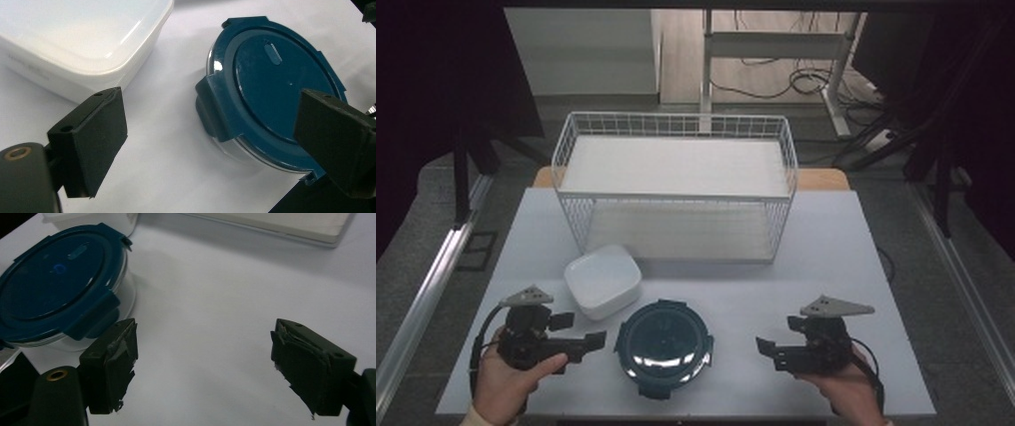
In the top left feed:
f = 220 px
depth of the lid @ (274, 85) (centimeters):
18
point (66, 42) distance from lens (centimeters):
14
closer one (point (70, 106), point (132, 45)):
point (132, 45)
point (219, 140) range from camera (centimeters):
16
